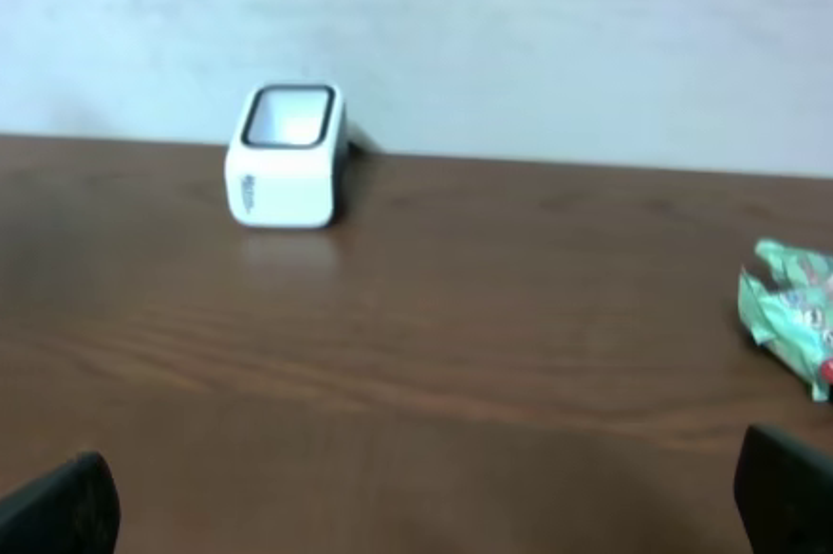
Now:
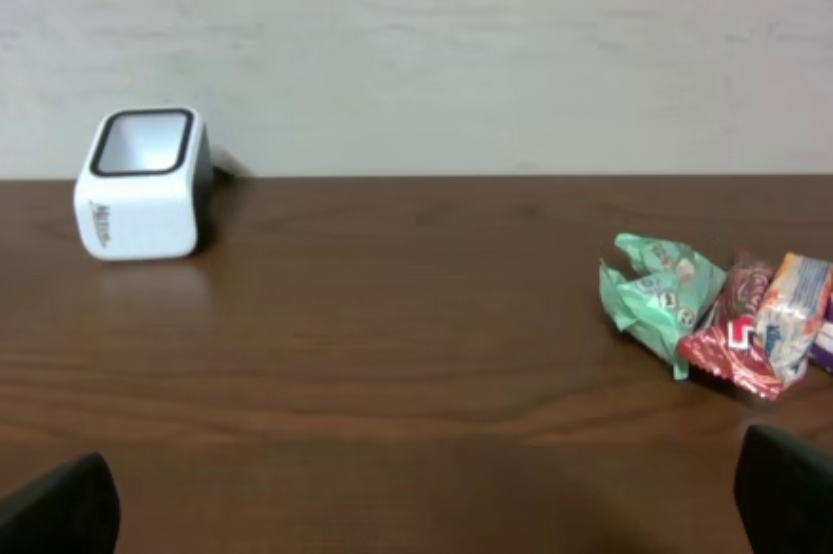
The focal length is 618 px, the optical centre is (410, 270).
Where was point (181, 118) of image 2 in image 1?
[323, 94]
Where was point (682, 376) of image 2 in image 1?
[821, 397]
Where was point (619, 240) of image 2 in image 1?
[760, 247]
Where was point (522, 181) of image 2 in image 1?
[654, 173]
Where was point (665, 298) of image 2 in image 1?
[810, 316]
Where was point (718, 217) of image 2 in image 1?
out of view
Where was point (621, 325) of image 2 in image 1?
[758, 338]
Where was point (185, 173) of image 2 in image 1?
[326, 149]
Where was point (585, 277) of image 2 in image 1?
[721, 284]
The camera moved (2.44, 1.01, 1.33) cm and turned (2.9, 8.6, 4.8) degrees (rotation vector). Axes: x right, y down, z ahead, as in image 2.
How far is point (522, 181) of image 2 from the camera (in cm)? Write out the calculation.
In image 1: (654, 173)
Lens distortion: small
With the camera's turn undone = (654, 173) rotated by (-2.9, -8.6, -4.8) degrees = (544, 193)
Disparity in x = 544 - 522 = 22 px
Pixels from centre = 544 - 410 = 134 px
Depth = (focal length * move right - pixels from centre * move ahead) / disparity = (618 * 2.44 - 134 * 1.33) / 22 = (1507.92 - 178.22) / 22 = 1329.7 / 22 = 60.4 cm
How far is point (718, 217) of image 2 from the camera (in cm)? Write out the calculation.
In image 1: out of view, so can't triangulate
Depth by eye: about 53.2 cm
